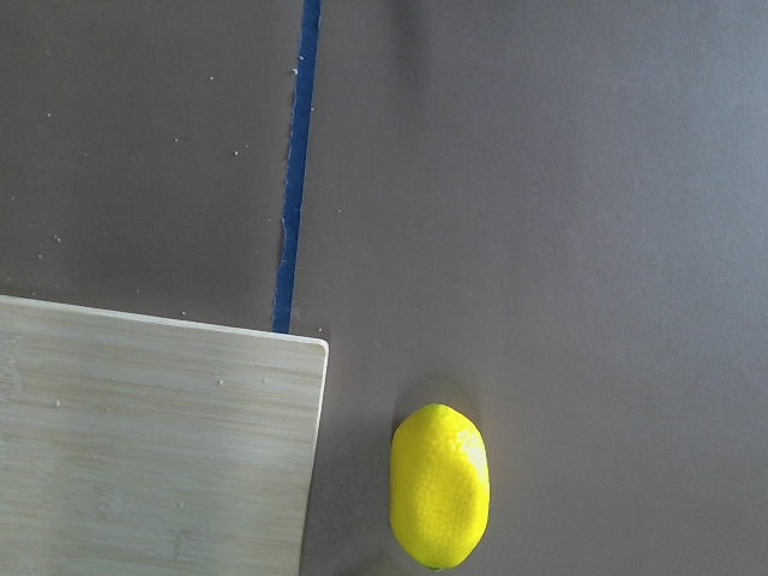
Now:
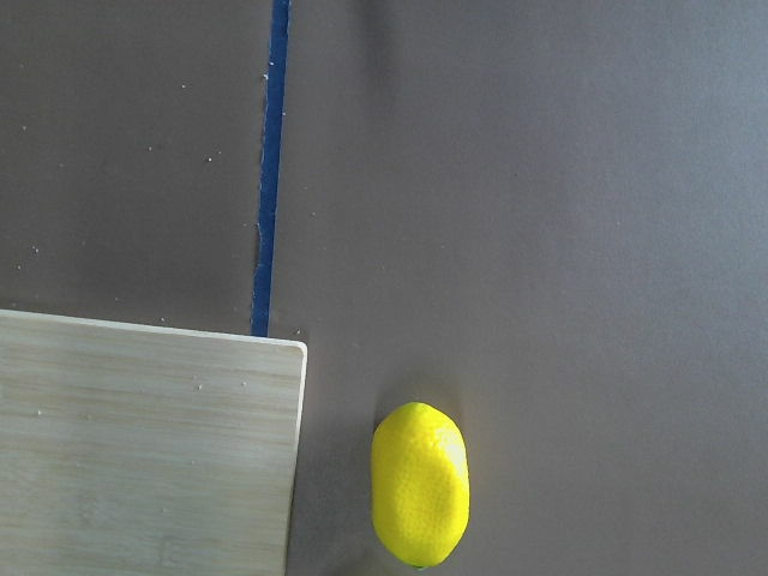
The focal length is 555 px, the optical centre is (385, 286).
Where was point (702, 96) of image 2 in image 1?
[732, 105]
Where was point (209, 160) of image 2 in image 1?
[235, 153]
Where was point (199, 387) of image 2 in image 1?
[220, 382]
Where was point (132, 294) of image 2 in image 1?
[154, 287]
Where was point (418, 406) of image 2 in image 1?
[439, 408]
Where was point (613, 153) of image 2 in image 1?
[642, 159]
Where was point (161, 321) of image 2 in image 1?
[182, 314]
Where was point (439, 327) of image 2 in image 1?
[462, 328]
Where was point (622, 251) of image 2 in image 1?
[647, 258]
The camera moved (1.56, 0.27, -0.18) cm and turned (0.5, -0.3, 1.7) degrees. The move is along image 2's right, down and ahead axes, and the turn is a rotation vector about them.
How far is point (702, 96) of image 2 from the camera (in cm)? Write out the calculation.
Same point in image 1: (732, 105)
Lens distortion: small
With the camera's turn undone = (732, 105) rotated by (-0.5, 0.3, -1.7) degrees = (730, 100)
Shift in x = 730 - 702 = 28 px
Pixels from centre = 730 - 385 = 345 px
Depth = (focal length * move right - pixels from centre * move ahead) / shift = (555 * 1.56 - 345 * (-0.18)) / 28 = (865.8 - (-62.1)) / 28 = 927.9 / 28 = 33.1 cm
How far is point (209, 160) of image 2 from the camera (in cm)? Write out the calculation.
Same point in image 1: (235, 153)
Lens distortion: small
With the camera's turn undone = (235, 153) rotated by (-0.5, 0.3, -1.7) degrees = (235, 163)
Shift in x = 235 - 209 = 26 px
Pixels from centre = 235 - 385 = -150 px
Depth = (focal length * move right - pixels from centre * move ahead) / shift = (555 * 1.56 - (-150) * (-0.18)) / 26 = (865.8 - 27) / 26 = 838.8 / 26 = 32.3 cm
